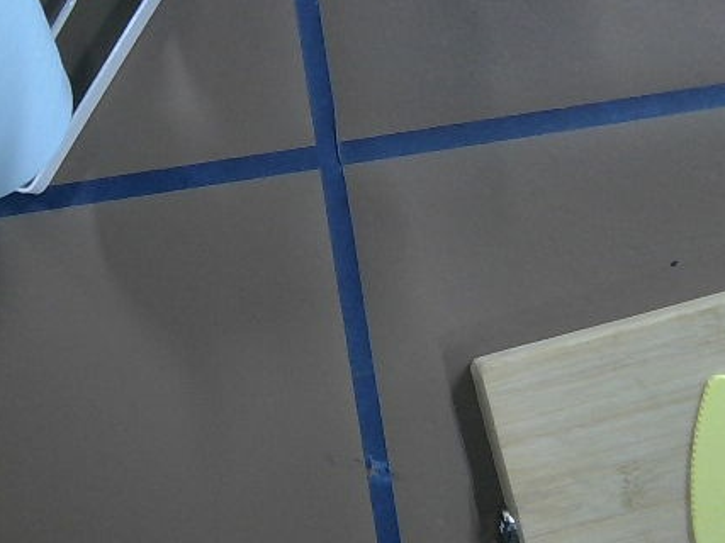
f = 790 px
Prompt: Determine the distance from pixel (472, 492) to pixel (75, 128). (in cm)
Response: 22.6

Prompt: Is the gap between the camera and pixel (201, 134) smaller than 14 cm?
Response: No.

Prompt: Report the depth value at pixel (472, 492). (in cm)
Response: 33.8

Prompt: How far away does pixel (75, 128) sit from the point where this was shot? (in cm)
Response: 32.2

